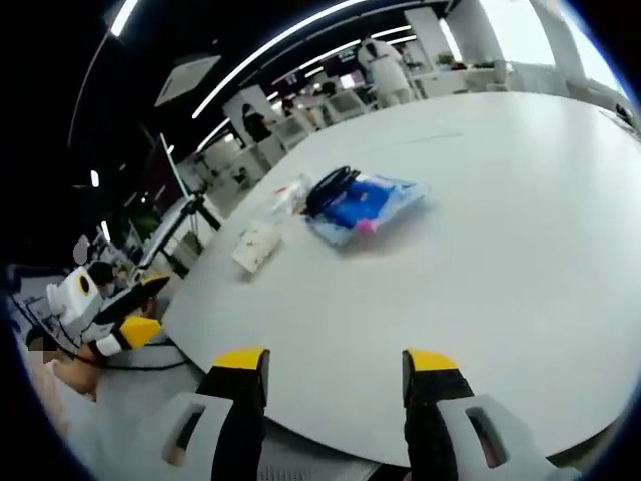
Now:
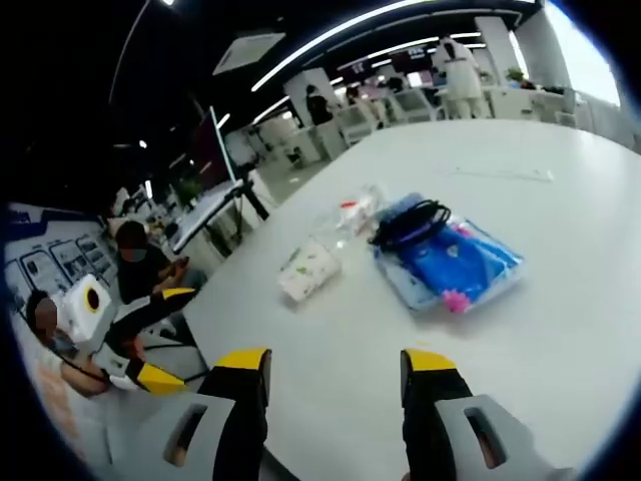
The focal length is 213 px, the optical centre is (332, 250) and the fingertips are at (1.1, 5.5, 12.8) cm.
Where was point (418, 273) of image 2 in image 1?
[339, 221]
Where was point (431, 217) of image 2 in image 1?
[343, 179]
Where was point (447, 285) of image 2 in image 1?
[359, 219]
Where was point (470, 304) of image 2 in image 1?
[375, 223]
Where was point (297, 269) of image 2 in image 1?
[247, 243]
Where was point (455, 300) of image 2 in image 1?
[364, 225]
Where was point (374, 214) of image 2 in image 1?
[303, 194]
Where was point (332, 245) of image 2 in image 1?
[271, 224]
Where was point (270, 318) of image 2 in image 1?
[231, 294]
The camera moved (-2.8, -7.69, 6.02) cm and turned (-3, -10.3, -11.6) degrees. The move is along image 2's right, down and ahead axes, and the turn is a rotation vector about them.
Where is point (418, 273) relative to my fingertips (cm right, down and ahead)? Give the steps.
Same point in image 1: (339, 221)
Lens distortion: small
Corrected for the turn = (339, 221) rotated by (3, 10.3, 11.6) degrees = (385, 215)
Parallax in y = 215 - 273 = -58 px
Pixels from centre = 215 - 250 = -35 px
Depth = (focal length * move down - pixels from centre * move ahead) / parallax = (213 * (-7.69) - (-35) * 6.02) / (-58) = (-1637.97 - (-210.7)) / (-58) = -1427.27 / (-58) = 24.6 cm
Right of the camera ≈ 10.6 cm
Down from the camera ≈ 2.7 cm
Offset = (right, down, depth) - fingertips = (10.6, 2.7, 24.6) - (1.1, 5.5, 12.8) = (9.5, -2.8, 11.8) cm
Would closing now pinch that exact spot? no
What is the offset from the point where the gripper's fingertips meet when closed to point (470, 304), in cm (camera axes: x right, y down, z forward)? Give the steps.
Same point in image 1: (375, 223)
Lens distortion: too large to triangulate
Depth ≈ 15.8 cm
Right of the camera ≈ 12.4 cm
Down from the camera ≈ 4.8 cm
Offset = (right, down, depth) - fingertips = (12.4, 4.8, 15.8) - (1.1, 5.5, 12.8) = (11.3, -0.7, 3.0) cm
Would closing now pinch that exact spot? no
